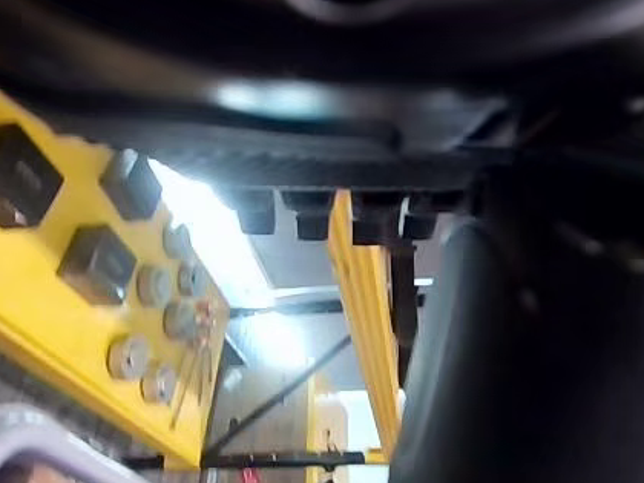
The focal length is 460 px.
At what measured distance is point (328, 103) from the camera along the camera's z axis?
0.051m

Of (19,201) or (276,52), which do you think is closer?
(276,52)

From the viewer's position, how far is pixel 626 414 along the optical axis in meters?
0.044

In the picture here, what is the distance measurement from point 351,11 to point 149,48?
2.0cm

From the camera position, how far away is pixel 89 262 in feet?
2.939

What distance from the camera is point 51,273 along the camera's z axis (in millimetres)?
864

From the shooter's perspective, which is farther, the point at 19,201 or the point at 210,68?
the point at 19,201

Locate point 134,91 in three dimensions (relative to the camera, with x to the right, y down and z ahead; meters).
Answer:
(-0.020, -0.016, 0.051)

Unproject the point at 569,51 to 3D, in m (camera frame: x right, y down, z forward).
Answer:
(0.024, -0.018, 0.046)

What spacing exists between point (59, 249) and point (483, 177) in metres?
0.984

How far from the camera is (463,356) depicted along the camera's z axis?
0.182ft

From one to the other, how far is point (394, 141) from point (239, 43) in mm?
19

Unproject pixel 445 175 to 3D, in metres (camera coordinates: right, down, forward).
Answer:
(0.016, -0.008, 0.060)

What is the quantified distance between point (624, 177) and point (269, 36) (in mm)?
41

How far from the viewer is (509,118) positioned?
51mm

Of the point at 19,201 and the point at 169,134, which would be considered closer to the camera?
the point at 169,134

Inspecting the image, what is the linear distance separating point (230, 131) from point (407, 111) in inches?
0.79

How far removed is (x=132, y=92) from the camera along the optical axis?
52 mm

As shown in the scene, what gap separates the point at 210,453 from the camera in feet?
4.502

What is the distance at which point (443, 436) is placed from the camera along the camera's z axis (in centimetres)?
5.8
